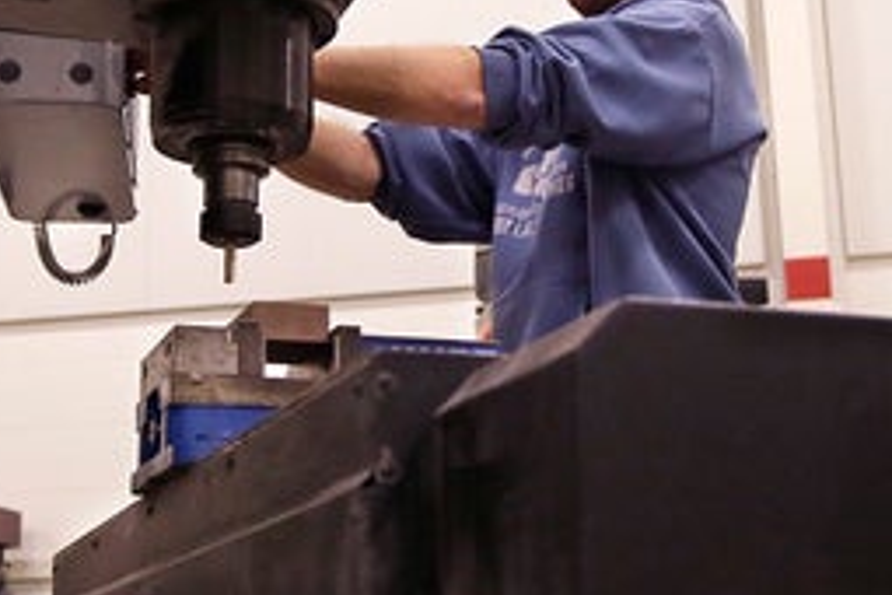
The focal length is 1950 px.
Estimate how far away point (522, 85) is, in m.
1.860
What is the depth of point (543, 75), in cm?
188.2
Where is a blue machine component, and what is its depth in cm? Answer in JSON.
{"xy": [246, 376], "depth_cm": 171.1}
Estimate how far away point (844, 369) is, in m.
1.083
